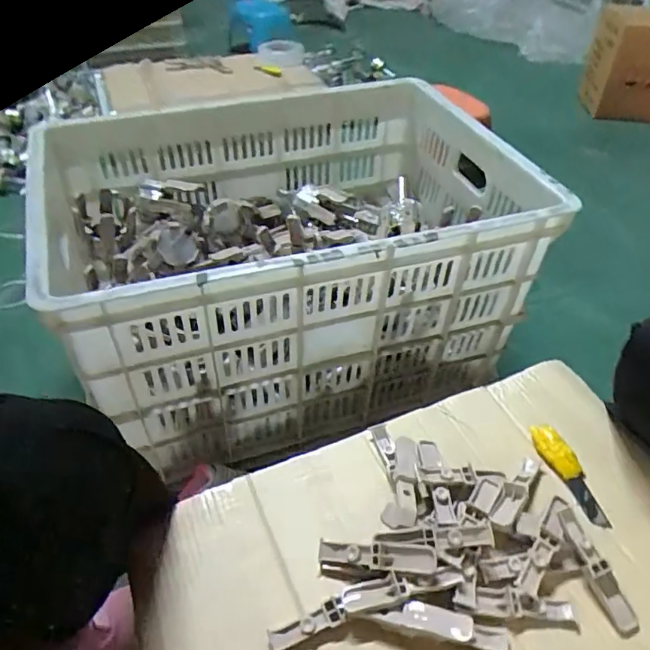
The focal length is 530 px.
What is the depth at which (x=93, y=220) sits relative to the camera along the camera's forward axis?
2.852 ft

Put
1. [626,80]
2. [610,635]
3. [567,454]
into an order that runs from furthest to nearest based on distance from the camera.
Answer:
1. [626,80]
2. [567,454]
3. [610,635]

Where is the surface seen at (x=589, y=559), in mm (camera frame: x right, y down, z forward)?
(227, 202, 456)

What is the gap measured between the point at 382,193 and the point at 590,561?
77.8 centimetres

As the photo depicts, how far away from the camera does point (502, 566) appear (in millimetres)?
461

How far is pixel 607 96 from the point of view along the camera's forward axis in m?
1.98

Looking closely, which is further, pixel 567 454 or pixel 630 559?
pixel 567 454

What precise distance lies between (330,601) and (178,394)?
0.34 m

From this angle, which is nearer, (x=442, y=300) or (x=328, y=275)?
(x=328, y=275)

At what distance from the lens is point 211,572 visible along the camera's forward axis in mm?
454

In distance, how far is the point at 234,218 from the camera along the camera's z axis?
0.89 meters

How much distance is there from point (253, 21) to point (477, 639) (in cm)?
185.1

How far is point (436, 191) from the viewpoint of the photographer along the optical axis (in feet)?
3.54

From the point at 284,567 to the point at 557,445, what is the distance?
29.9 centimetres

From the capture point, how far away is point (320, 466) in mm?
534

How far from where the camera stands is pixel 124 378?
2.069 ft

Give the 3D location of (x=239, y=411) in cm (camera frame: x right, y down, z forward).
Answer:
(-12.5, 12.7, 77.5)

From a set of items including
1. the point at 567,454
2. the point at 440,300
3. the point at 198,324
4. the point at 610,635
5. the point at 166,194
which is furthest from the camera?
the point at 166,194

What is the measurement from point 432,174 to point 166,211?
1.685 feet

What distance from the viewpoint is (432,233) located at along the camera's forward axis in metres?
0.64

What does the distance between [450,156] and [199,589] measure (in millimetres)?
819

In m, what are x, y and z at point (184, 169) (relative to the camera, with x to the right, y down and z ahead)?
(-0.248, -0.274, 0.935)

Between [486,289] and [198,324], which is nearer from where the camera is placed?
[198,324]
